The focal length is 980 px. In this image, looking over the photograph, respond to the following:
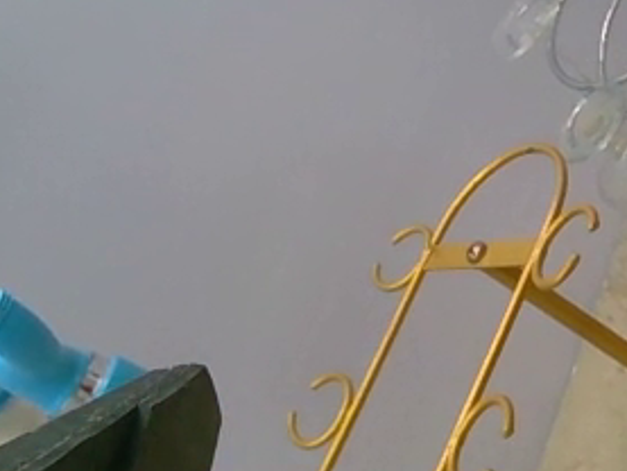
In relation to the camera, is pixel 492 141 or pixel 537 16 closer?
pixel 537 16

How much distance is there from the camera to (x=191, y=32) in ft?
2.541

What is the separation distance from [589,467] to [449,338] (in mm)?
158

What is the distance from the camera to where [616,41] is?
0.949 meters

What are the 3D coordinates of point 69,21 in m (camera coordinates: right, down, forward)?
(-0.165, -0.150, 0.739)

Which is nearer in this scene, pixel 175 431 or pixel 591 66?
pixel 175 431

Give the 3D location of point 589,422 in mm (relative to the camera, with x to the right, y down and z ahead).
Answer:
(233, 159, 798)

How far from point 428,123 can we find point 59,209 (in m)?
0.307

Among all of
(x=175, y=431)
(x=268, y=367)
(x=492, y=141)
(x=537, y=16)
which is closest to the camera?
(x=175, y=431)

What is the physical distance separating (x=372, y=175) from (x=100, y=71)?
0.219 meters

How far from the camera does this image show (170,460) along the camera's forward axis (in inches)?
5.52

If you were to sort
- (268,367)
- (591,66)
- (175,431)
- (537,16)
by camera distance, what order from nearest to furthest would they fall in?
1. (175,431)
2. (537,16)
3. (268,367)
4. (591,66)

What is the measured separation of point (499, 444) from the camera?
0.817 meters

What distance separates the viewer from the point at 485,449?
2.669 feet

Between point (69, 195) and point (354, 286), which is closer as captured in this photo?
point (69, 195)

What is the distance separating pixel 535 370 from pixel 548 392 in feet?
0.080

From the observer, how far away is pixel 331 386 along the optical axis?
0.771 m

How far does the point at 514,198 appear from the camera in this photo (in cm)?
86.9

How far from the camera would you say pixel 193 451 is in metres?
0.148

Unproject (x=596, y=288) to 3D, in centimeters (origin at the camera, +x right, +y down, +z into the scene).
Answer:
(26.5, 5.1, 88.7)

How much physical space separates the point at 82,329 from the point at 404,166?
0.934 feet

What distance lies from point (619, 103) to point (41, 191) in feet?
1.294

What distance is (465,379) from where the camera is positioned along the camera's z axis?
0.818 metres
